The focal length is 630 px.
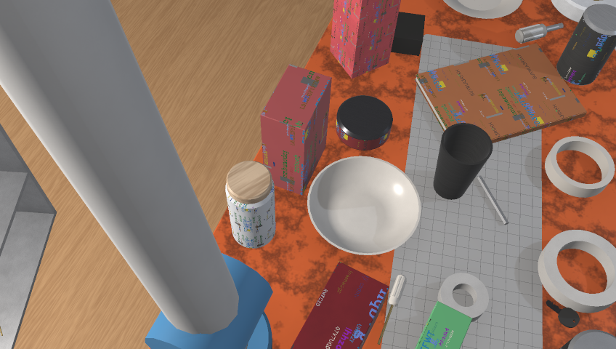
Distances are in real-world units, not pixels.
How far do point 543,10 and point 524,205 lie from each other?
1.371 ft

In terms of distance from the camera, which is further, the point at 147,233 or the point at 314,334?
the point at 314,334

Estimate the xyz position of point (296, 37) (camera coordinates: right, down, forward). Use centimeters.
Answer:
(-4.3, -48.8, 223.9)

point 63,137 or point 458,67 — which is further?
point 458,67

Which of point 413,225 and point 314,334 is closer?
point 314,334

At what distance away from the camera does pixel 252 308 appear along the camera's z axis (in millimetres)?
673

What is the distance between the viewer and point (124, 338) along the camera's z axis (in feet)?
5.392

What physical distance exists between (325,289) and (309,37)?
63.56 inches

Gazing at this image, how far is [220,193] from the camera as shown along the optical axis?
1887mm

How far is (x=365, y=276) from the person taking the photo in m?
0.763

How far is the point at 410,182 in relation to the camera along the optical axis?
0.883 meters

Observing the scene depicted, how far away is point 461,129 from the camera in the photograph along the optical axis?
2.807 feet

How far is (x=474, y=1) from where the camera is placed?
1129mm

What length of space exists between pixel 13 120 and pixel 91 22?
6.144 feet

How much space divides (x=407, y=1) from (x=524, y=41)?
0.712 ft

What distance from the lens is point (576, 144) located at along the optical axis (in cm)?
95.1

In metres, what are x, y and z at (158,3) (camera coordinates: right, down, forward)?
(-0.549, -0.627, 2.310)
